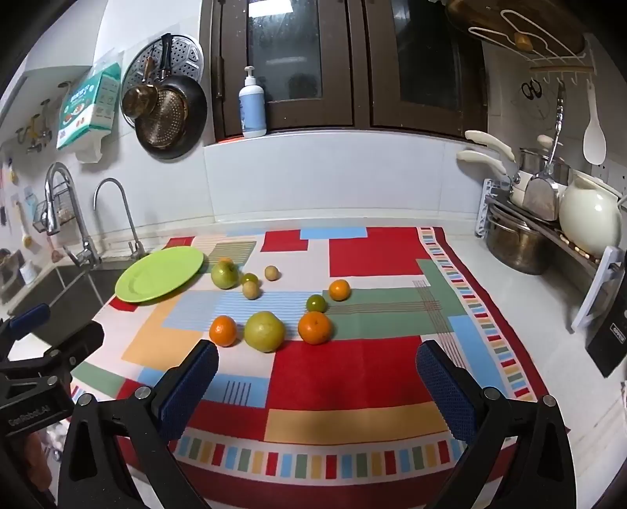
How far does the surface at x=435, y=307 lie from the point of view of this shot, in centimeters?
Somewhere near 34.2 cm.
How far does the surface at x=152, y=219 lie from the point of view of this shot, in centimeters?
Somewhere near 59.4 cm.
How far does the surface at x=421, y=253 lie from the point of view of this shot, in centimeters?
Somewhere near 48.6 cm.
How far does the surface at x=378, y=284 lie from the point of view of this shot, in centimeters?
Somewhere near 40.4 cm.
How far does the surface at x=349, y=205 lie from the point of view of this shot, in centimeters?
Somewhere near 57.1 cm.
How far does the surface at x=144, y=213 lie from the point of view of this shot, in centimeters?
Somewhere near 58.4 cm.
